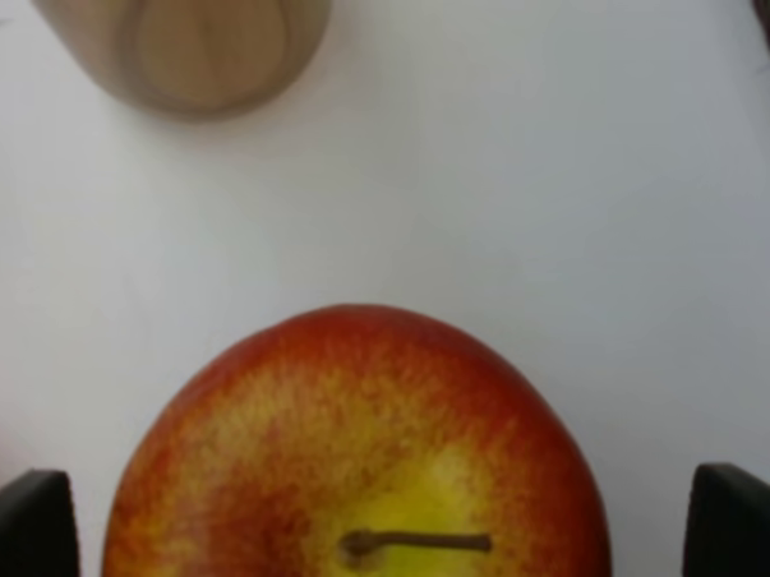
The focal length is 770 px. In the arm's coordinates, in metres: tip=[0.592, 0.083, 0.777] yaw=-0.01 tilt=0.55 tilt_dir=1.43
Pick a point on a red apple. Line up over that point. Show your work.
Red apple: pixel (355, 474)
Spot straight below the gripper: (389, 508)
Error right in the image ≈ -0.007 m
Error up in the image ≈ 0.007 m
Image right, in the arm's axes = (cos(yaw), sin(yaw)) = (cos(-0.01), sin(-0.01)) = (1.000, -0.010)
Image up, in the arm's axes = (-sin(yaw), cos(yaw)) = (0.010, 1.000)
Move = error right × image right + error up × image up = -0.007 × (1.000, -0.010) + 0.007 × (0.010, 1.000) = (-0.007, 0.007) m
Target = tip + move = (0.592, 0.083) + (-0.007, 0.007) = (0.585, 0.090) m
Distance to move = √((-0.007)² + 0.007²) = 0.010 m
Lined up before moving (within 0.02 m)? 0.010 < 0.02, so yes
